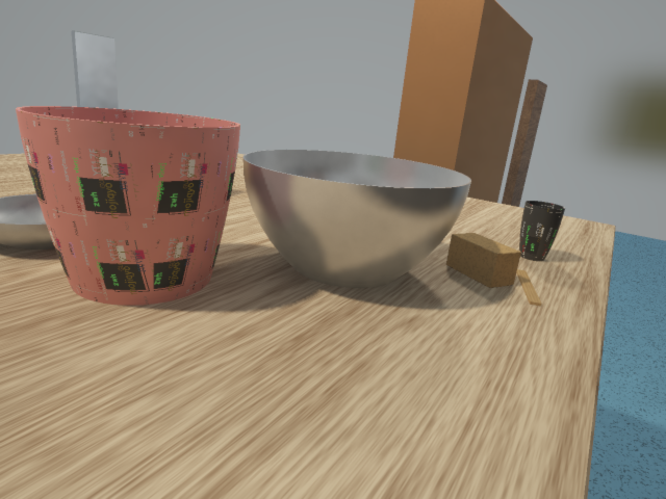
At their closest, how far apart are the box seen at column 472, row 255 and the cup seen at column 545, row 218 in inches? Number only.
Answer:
3.7
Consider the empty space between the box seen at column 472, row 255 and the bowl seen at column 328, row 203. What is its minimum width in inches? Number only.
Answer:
1.3
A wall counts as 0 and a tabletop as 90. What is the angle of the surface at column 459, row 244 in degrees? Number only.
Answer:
1
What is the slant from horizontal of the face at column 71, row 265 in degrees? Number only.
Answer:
77
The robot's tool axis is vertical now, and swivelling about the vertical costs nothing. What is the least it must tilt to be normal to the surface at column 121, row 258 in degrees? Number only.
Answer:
79
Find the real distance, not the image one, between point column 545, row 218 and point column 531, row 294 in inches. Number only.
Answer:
5.9
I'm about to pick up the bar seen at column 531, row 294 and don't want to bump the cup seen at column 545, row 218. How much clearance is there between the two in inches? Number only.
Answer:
2.4
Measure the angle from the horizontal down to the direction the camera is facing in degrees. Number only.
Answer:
18
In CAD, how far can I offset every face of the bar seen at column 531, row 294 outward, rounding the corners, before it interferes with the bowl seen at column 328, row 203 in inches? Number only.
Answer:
4.3
